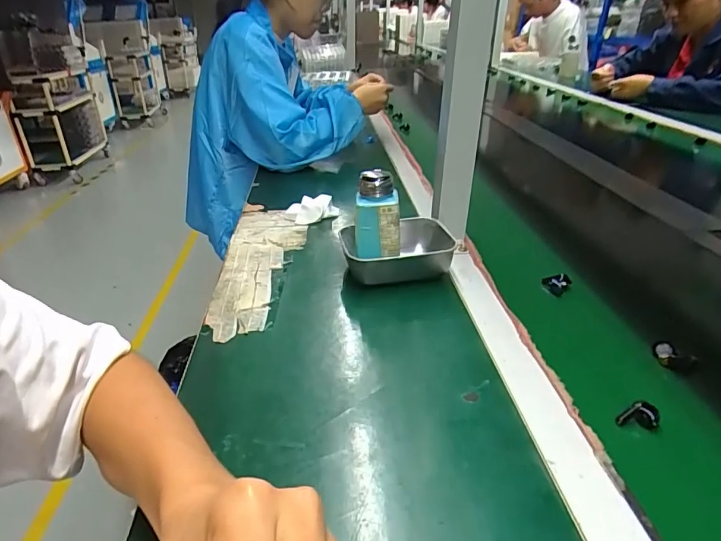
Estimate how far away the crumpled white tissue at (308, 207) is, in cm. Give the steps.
Endpoints: (286, 216), (331, 202)
Physical size ≈ 8.0 cm
Apparent size = √((331 - 286)² + (216 - 202)²) = 47 px
Focal length ≈ 460 px
Depth = focal length · physical size / apparent size = 460 · 8.0 / 47 = 78.3 cm
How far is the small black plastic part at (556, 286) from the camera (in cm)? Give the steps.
Endpoints: (541, 283), (571, 283)
Physical size ≈ 3.6 cm
Apparent size = 571 - 541 = 30 px
Depth = focal length · physical size / apparent size = 460 · 3.6 / 30 = 55.2 cm
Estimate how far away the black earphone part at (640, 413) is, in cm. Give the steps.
Endpoints: (615, 418), (659, 424)
Physical size ≈ 3.6 cm
Apparent size = √((659 - 615)² + (424 - 418)²) = 44 px
Depth = focal length · physical size / apparent size = 460 · 3.6 / 44 = 37.6 cm
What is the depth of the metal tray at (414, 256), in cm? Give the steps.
Endpoints: (344, 257), (456, 243)
Physical size ≈ 14.3 cm
Apparent size = √((456 - 344)² + (257 - 243)²) = 113 px
Depth = focal length · physical size / apparent size = 460 · 14.3 / 113 = 58.2 cm
